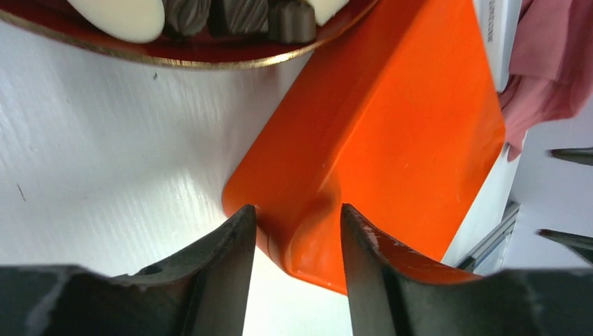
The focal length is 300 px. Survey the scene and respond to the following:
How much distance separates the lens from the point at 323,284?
0.164 metres

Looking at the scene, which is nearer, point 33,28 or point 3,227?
point 33,28

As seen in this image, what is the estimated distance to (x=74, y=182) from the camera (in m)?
0.134

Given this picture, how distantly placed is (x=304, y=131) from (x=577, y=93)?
0.356 metres

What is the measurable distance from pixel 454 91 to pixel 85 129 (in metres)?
0.201

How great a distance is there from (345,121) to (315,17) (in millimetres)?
55

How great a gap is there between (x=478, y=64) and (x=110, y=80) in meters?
0.212

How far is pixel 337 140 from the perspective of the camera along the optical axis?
143 mm

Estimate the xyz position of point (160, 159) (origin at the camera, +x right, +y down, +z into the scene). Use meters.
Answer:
(-0.072, -0.005, 0.153)

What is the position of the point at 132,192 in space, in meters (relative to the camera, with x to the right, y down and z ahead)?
(-0.085, 0.012, 0.151)

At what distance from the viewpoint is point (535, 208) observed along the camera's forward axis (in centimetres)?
63.2

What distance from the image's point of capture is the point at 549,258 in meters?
0.640

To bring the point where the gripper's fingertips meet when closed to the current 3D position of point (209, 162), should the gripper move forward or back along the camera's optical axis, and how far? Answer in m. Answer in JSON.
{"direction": "forward", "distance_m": 0.022}

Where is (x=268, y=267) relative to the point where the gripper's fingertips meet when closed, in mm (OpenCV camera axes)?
(-23, 56, 79)

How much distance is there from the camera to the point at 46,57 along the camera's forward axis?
0.376 ft

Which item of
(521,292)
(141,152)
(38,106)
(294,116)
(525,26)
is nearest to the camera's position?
(521,292)

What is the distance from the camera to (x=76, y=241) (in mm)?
142

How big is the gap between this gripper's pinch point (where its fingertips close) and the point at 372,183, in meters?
0.046

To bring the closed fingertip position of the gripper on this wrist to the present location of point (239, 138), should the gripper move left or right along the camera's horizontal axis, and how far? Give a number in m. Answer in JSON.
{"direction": "left", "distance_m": 0.034}

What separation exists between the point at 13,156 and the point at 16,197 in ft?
0.058

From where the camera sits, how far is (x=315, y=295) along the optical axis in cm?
27.9

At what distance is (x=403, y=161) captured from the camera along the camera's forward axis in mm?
179

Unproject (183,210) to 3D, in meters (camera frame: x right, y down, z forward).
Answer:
(-0.067, 0.023, 0.171)

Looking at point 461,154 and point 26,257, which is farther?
point 461,154

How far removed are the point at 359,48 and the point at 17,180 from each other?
0.166m

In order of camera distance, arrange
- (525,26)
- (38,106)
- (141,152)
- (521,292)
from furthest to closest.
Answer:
(525,26)
(141,152)
(38,106)
(521,292)

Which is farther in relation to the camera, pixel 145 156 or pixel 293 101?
pixel 293 101
